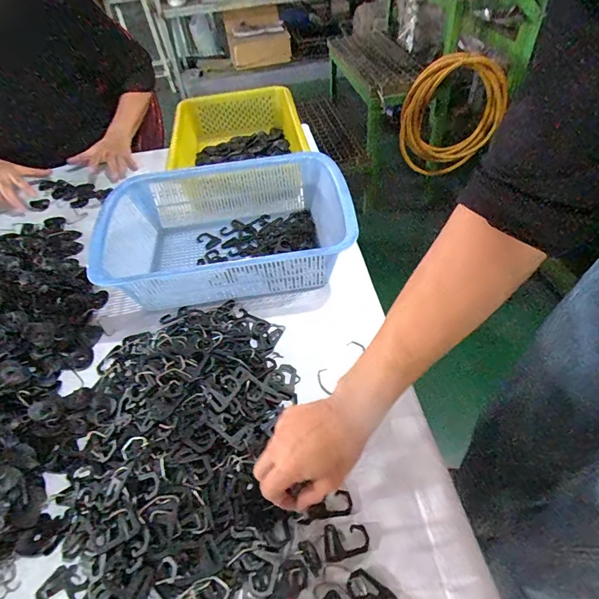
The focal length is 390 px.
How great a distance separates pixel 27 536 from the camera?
381 millimetres

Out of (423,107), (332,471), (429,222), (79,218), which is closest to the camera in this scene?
(332,471)

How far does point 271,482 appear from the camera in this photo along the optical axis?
1.090 ft

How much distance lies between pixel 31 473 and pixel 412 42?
2516 millimetres

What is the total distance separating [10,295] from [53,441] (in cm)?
23.4

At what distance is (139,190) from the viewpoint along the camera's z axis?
2.078ft

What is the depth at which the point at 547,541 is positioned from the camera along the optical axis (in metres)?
0.468

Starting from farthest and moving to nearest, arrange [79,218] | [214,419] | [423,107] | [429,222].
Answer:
[429,222] → [423,107] → [79,218] → [214,419]

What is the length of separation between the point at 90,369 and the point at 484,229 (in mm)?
492

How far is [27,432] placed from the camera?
0.433 meters

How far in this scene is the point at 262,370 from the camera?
1.542ft

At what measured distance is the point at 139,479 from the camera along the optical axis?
0.373 m

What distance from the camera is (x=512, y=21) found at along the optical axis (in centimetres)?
119.7

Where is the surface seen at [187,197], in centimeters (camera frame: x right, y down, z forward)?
(-19.7, -17.9, 67.5)

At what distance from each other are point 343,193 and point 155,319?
12.94 inches

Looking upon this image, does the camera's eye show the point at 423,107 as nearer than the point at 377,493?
No

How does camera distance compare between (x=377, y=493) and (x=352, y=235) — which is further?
(x=352, y=235)

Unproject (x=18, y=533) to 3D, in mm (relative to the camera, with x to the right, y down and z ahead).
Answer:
(-278, 231, 381)

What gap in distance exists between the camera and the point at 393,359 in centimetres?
32.0

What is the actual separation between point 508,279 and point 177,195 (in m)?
0.551

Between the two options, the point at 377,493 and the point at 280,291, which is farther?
the point at 280,291

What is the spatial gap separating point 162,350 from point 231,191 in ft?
1.091

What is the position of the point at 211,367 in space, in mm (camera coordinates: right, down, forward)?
(-102, 79, 448)
